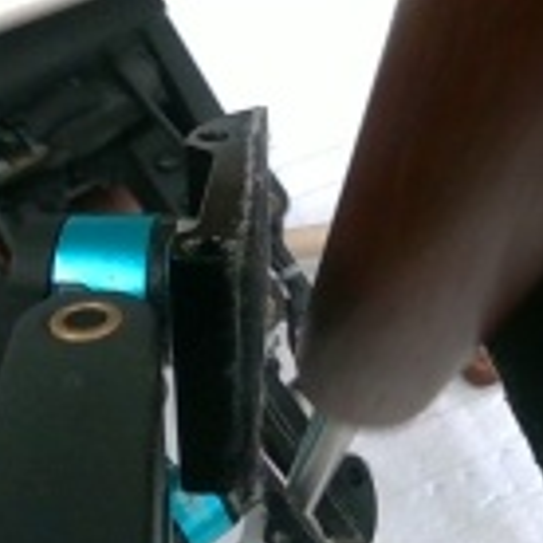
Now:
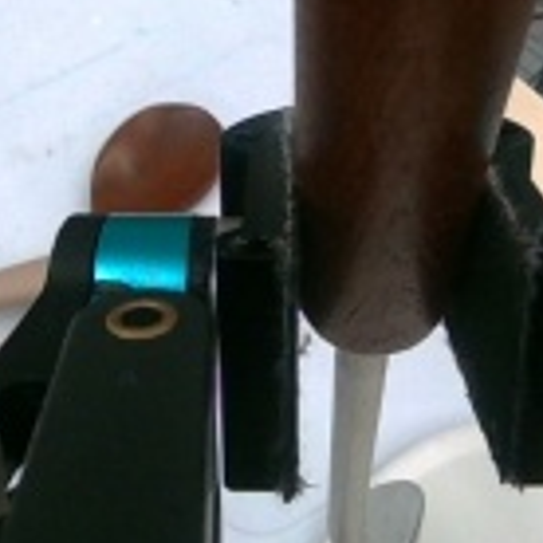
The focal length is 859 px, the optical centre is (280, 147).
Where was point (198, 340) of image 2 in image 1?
on the gripper
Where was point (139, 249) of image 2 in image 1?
on the gripper
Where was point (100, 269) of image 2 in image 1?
on the gripper
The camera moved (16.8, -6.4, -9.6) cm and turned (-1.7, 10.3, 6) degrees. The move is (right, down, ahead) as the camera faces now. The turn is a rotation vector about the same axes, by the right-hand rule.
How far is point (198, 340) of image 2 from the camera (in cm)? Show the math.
Same point in image 1: it moves with the camera, so can't triangulate
Depth ~ 6.6 cm
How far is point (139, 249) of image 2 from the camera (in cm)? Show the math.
Same point in image 1: it moves with the camera, so can't triangulate
Depth ~ 8.3 cm
